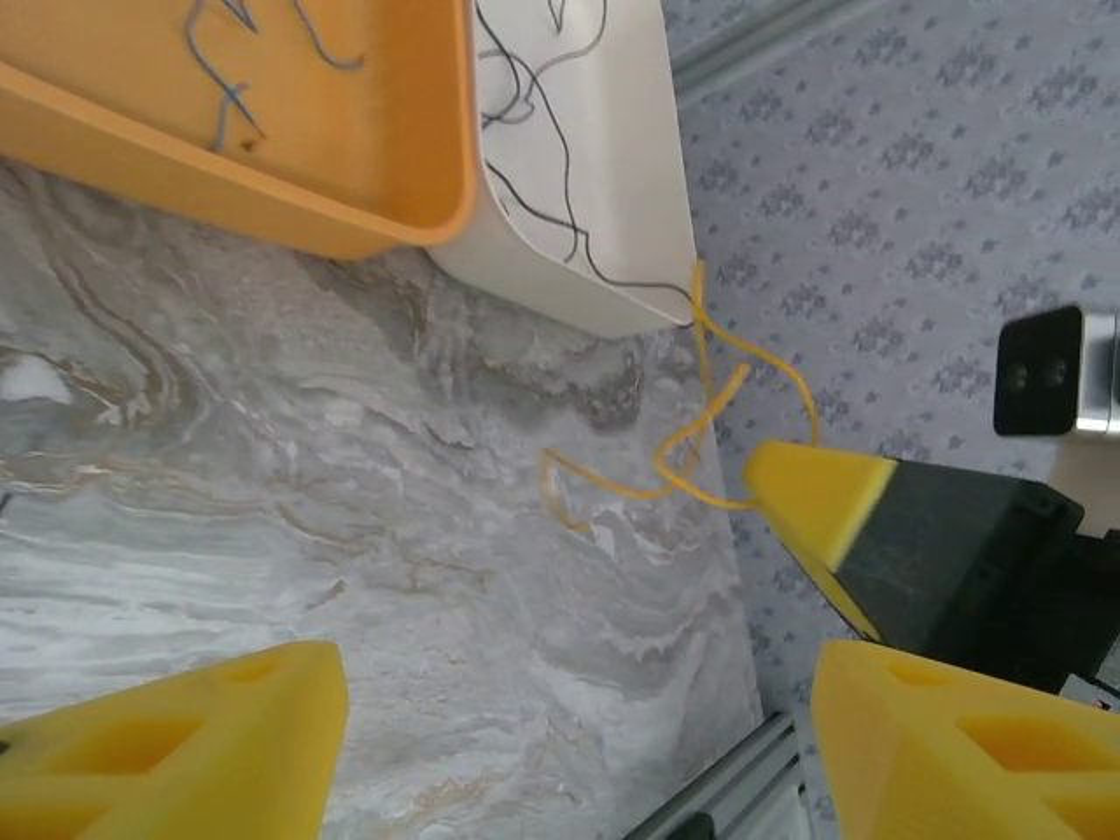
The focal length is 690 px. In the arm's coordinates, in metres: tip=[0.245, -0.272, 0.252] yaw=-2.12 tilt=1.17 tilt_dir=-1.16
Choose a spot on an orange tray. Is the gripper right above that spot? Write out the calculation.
Orange tray: pixel (359, 170)
Where the gripper would land: (3, 696)
Error right in the image ≈ 0.085 m
Error up in the image ≈ 0.276 m
Image right, in the arm's axes = (cos(yaw), sin(yaw)) = (cos(-2.12), sin(-2.12)) = (-0.522, -0.853)
Image up, in the arm's axes = (-sin(yaw), cos(yaw)) = (0.853, -0.522)
Move = error right × image right + error up × image up = 0.085 × (-0.522, -0.853) + 0.276 × (0.853, -0.522) = (0.191, -0.217) m
Target = tip + move = (0.245, -0.272) + (0.191, -0.217) = (0.436, -0.489) m
Length of the move = √(0.191² + (-0.217)²) = 0.289 m
Lined up (within 0.02 m)? 0.289 ≥ 0.02, so no
